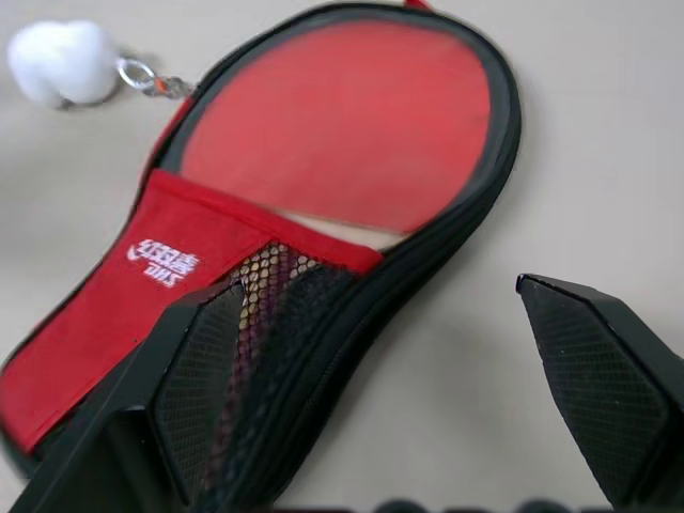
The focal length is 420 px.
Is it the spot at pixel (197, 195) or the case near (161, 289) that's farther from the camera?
the spot at pixel (197, 195)

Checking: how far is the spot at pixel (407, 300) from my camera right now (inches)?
6.5 inches

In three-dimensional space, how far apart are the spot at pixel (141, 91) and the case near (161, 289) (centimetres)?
16.9 centimetres

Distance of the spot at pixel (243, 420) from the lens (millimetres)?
138 millimetres

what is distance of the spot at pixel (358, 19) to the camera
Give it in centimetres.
24.9 centimetres

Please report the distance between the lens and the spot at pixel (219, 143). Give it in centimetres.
21.8 centimetres

